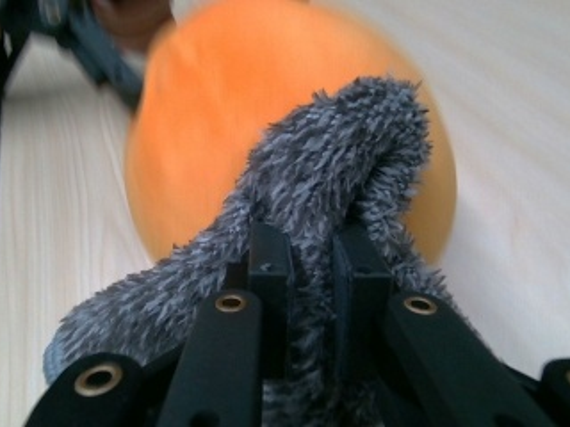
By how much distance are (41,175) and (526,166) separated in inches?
11.33

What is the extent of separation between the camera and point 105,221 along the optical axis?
21.6cm

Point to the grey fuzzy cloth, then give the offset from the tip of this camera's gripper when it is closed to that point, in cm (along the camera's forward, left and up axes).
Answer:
(341,168), offset (-2.5, -1.0, 1.7)

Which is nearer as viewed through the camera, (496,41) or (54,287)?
(54,287)

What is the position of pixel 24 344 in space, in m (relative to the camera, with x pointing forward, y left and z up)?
(0.175, 0.123, -0.062)

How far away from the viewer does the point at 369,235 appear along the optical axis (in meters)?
0.09

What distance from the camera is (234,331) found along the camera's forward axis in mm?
60

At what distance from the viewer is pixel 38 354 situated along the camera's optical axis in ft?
0.56

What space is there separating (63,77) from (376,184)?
0.34 m

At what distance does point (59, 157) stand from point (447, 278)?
0.823 feet

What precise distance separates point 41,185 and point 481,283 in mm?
257

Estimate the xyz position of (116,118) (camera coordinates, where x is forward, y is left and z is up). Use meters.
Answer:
(0.277, 0.123, 0.070)

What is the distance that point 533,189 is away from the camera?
0.19 meters

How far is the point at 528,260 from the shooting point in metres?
0.17

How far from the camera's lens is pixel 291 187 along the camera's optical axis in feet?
0.29

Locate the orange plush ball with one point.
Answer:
(196,134)

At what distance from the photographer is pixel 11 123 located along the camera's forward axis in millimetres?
293

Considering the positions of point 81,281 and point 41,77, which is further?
point 41,77

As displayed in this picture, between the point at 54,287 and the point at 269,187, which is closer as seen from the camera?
the point at 269,187
